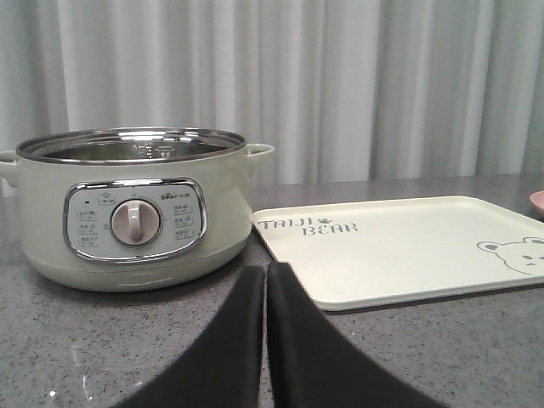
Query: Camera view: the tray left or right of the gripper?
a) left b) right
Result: b
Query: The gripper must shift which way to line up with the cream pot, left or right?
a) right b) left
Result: b
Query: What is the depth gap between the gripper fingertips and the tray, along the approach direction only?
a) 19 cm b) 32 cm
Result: b
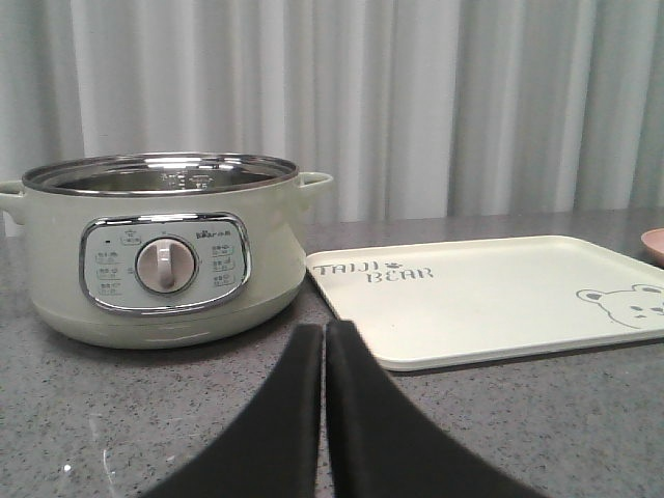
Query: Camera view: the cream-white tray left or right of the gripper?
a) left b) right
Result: b
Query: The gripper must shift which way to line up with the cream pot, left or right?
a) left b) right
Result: a
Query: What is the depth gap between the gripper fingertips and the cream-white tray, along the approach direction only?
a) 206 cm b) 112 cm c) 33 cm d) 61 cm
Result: c
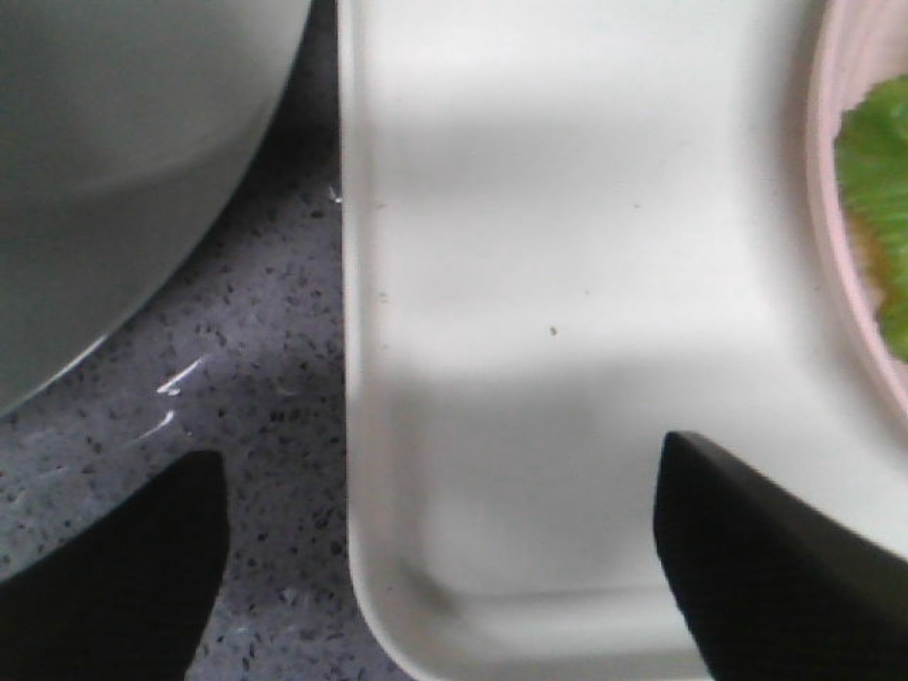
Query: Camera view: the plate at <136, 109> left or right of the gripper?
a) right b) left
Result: b
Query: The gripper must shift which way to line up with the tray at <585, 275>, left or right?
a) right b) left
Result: a
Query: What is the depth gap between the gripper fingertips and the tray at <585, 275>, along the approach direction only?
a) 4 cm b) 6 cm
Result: b
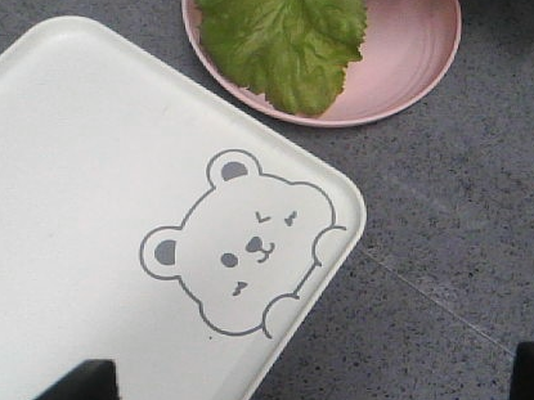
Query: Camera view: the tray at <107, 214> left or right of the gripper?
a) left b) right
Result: a
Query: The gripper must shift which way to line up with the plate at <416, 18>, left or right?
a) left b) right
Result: b
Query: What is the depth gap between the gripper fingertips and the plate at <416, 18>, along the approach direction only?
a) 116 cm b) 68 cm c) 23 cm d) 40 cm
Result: d
